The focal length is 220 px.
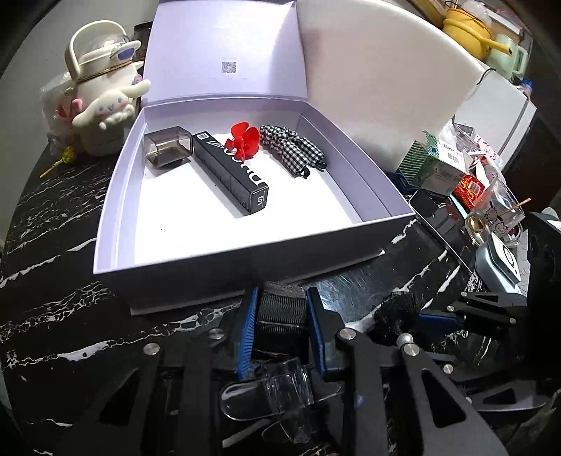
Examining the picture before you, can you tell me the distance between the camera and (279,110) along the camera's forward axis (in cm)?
26.1

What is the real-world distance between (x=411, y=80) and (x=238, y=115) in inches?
9.41

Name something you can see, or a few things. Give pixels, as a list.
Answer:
- clear hair clip [270, 393]

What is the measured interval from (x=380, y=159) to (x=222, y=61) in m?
0.265

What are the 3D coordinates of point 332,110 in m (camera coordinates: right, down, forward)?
(0.074, -0.178, 0.258)

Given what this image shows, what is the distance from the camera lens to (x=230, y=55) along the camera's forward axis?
0.202 metres

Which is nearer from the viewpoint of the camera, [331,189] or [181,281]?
[181,281]

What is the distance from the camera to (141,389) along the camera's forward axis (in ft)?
0.145

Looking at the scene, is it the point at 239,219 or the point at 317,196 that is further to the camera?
the point at 317,196

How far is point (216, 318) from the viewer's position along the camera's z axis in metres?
0.133

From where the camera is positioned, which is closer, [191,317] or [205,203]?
[191,317]

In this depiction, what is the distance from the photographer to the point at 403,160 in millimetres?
281

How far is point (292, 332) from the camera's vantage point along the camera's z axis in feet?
0.328

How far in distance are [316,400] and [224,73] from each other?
0.334m

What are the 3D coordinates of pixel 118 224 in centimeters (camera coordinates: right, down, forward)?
(-10.8, -0.9, 11.5)

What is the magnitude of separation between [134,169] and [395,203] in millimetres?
239

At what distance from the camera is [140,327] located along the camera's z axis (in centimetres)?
11.5

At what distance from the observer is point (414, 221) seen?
24.1cm
